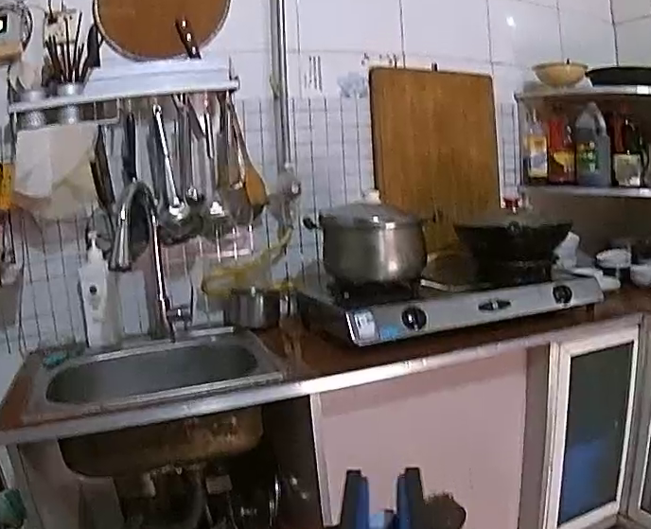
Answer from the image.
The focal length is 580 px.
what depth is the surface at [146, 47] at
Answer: 4.7 feet
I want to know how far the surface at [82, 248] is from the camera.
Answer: 4.8 feet
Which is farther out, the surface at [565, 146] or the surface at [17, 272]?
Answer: the surface at [565, 146]
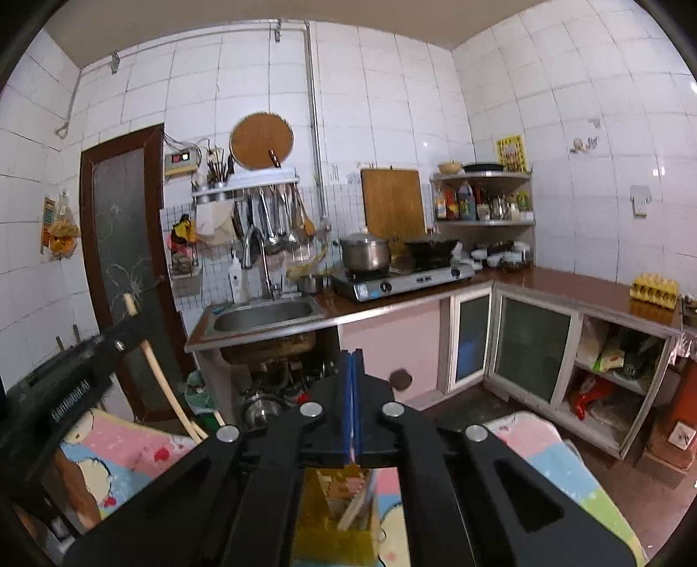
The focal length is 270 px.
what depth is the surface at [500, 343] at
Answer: 4.5 feet
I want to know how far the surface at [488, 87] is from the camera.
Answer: 4.9 feet
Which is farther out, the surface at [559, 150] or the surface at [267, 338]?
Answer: the surface at [559, 150]
